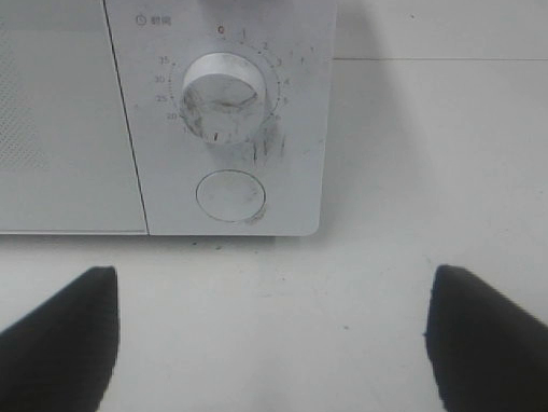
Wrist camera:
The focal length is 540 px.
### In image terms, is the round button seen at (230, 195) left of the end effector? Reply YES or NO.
YES

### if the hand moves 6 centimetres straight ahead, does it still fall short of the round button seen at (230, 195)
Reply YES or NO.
YES

